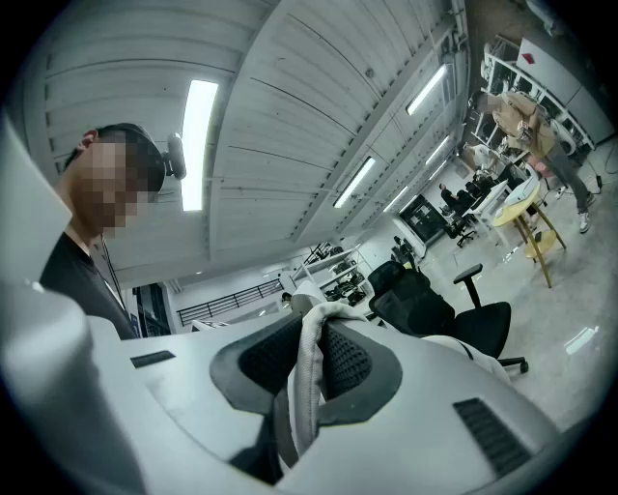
**What's the distance from my viewpoint to the spot at x=257, y=175?
[A] 1.9 metres [B] 2.7 metres**
[A] 1.9 metres

**I'm trying to figure out if the spot at x=369, y=135 or the spot at x=329, y=171 is closer to the camera. Which?
[A] the spot at x=369, y=135 [B] the spot at x=329, y=171**
[A] the spot at x=369, y=135

**Give me the depth of the spot at x=233, y=242.
[A] 8.9 metres [B] 2.7 metres [C] 4.9 metres**
[B] 2.7 metres

**Say whether the spot at x=327, y=226 sits closer to the lens than the spot at x=380, y=119 does.
[A] Yes [B] No**
[B] No

**what depth is the spot at x=402, y=172 at
[A] 4.3 metres [B] 2.2 metres**
[A] 4.3 metres

**What's the straight distance from the spot at x=380, y=119 over to the spot at x=369, y=135? Measure in m. A rough figure will do.**
0.3 metres

